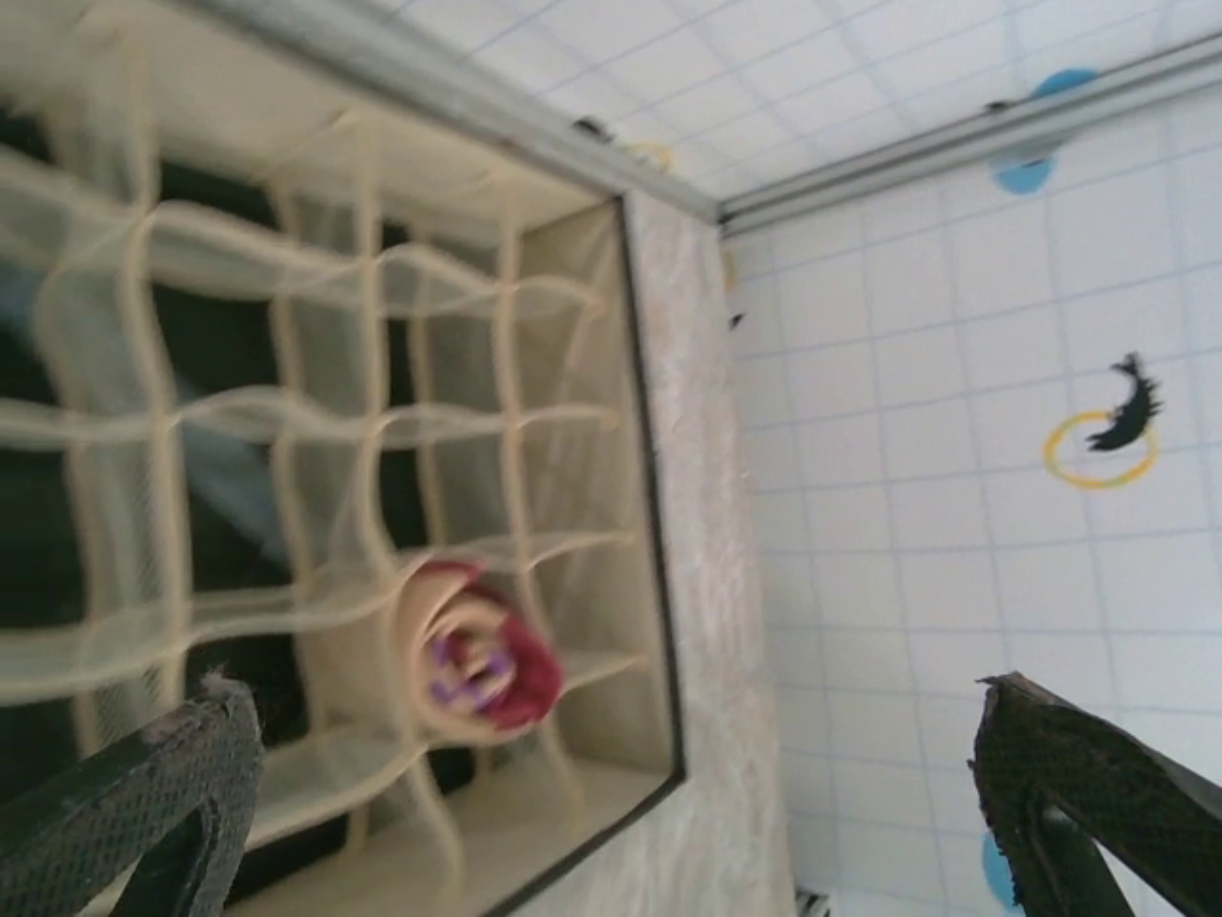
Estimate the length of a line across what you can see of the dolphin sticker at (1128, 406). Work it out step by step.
Real span: about 7.2 cm
Opposite edges: (1114, 450), (1142, 367)
Apparent span = sqrt((1142 - 1114)^2 + (450 - 367)^2) = 88 px
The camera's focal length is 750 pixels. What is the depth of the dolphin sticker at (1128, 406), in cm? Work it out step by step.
Distance from the camera = focal length * real span / apparent span = 750 * 7.2 / 88 = 61.4 cm
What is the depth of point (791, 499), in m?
0.791
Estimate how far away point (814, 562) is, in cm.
77.8
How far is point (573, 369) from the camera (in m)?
0.394
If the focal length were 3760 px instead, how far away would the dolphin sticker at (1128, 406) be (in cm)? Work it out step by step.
Distance from the camera = focal length * real span / apparent span = 3760 * 7.2 / 88 = 307.6 cm
